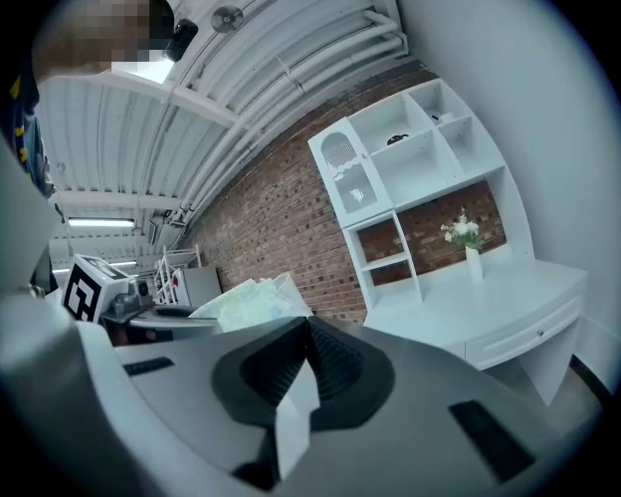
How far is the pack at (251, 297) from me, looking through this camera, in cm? 15.8 cm or so.
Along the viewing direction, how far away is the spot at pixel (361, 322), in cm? 113.6 cm or so.
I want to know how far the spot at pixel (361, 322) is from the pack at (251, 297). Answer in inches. Approximately 48.1 in.
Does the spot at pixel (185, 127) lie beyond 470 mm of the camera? Yes.
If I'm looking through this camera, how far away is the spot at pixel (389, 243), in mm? Roughly 1001 mm.
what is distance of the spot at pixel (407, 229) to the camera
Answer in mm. Close to 931 mm.
